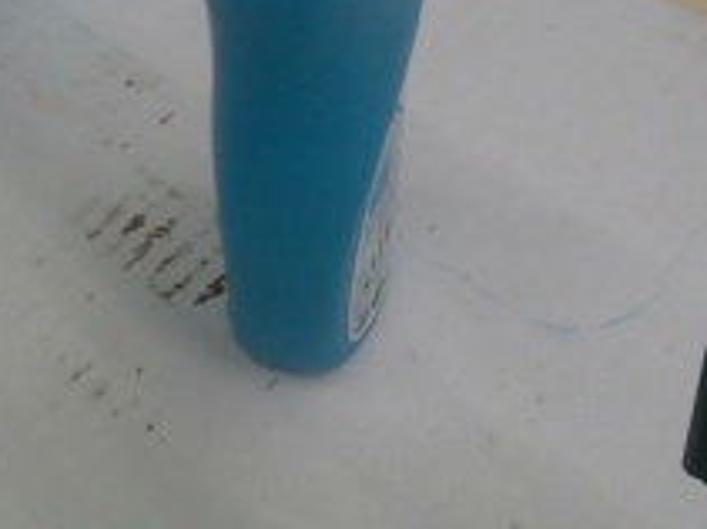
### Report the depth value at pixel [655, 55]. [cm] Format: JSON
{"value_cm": 34.9}

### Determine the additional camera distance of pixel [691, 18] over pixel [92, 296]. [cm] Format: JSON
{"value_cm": 11.5}

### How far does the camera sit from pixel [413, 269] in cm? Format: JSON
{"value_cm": 26.8}

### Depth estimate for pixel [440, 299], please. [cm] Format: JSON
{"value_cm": 26.1}

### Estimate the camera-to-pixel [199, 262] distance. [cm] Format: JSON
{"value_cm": 26.5}

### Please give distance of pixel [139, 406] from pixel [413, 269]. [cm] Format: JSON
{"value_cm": 10.8}

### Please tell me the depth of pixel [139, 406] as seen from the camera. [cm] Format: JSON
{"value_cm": 22.8}

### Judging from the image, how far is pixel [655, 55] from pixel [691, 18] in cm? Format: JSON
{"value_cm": 3.7}

